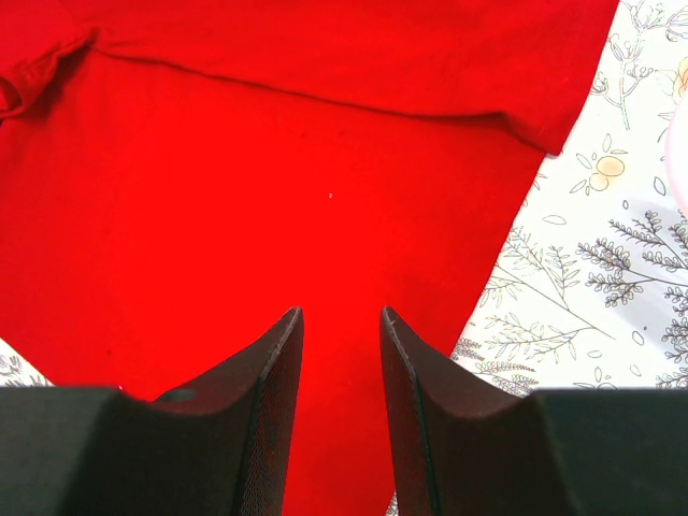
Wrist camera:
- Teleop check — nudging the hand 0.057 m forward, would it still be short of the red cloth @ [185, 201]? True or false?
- True.
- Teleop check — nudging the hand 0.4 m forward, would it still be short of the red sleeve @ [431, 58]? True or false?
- False.
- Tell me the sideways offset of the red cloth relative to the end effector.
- Left by 0.110 m.
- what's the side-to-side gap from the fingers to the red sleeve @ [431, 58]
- Right by 0.053 m.
